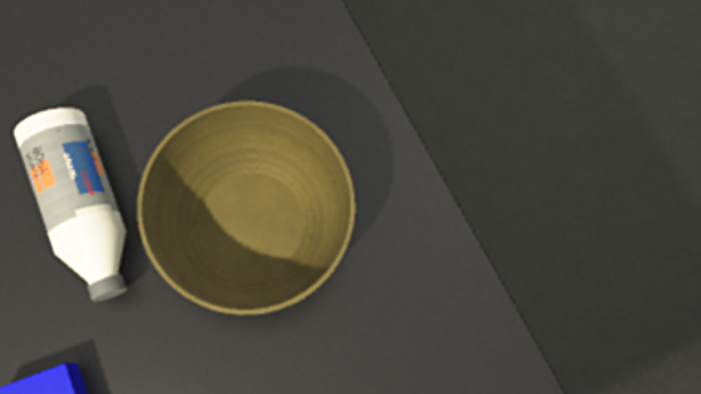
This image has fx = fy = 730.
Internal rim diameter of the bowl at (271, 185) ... 16.7 centimetres
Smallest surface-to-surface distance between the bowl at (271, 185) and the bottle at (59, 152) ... 2.8 centimetres
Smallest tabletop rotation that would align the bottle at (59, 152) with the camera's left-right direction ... 68 degrees
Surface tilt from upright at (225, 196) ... 90 degrees
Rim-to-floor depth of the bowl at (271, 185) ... 7.9 centimetres
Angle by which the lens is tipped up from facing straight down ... 13 degrees
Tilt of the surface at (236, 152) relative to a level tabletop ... 49 degrees
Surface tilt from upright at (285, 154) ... 37 degrees
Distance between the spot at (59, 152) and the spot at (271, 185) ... 18.6 centimetres
